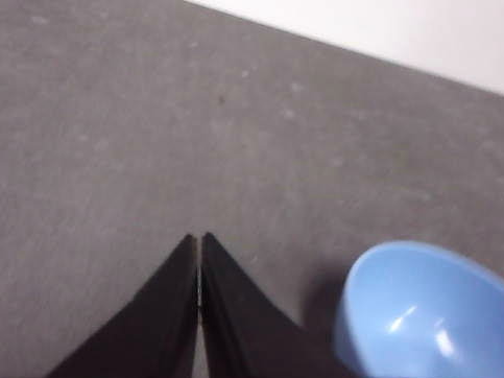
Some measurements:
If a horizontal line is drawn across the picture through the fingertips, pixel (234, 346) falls below it.
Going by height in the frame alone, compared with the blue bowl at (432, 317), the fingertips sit higher.
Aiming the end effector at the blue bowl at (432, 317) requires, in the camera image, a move down.
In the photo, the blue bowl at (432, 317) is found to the right of the gripper.
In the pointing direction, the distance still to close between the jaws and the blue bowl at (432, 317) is 0.130 m.
